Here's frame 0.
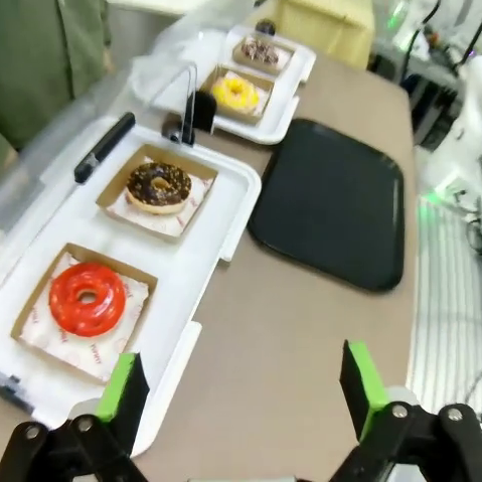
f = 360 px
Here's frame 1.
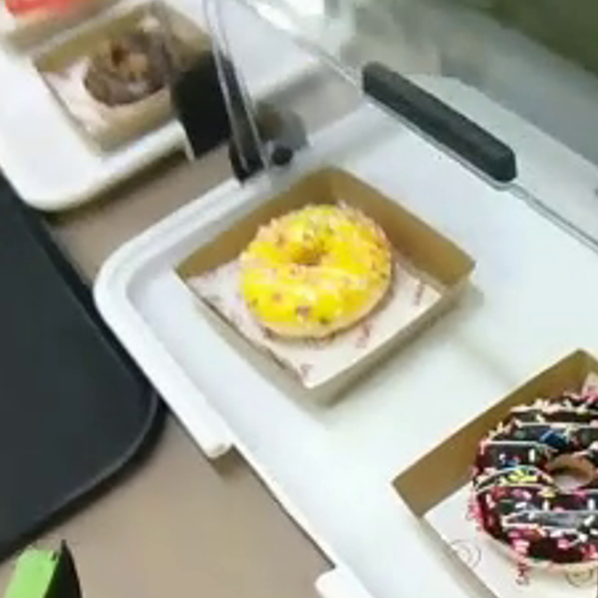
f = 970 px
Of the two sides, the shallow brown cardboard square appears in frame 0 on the left.
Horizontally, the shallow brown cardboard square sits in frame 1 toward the right.
